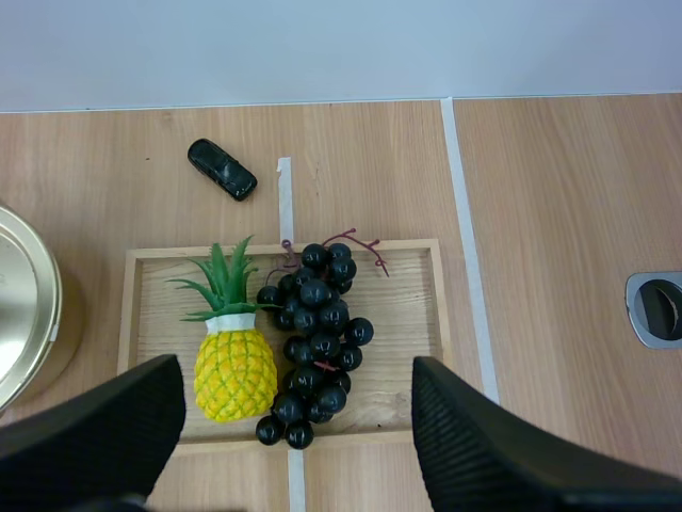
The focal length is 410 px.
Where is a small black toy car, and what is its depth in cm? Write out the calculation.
Position in the image: (222, 170)
Opposite edges: (191, 144), (250, 192)
Apparent size = sqrt((250 - 191)^2 + (192 - 144)^2) = 76 px
True size ≈ 6.8 cm
Distance from the camera = focal length * true size / apparent size = 410 * 6.8 / 76 = 36.7 cm
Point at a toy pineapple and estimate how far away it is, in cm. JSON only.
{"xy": [236, 364], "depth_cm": 28.1}
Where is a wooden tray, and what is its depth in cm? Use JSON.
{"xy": [410, 321], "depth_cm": 35.0}
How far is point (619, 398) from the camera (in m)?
0.35
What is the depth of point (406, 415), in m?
0.33
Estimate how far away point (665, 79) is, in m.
0.41
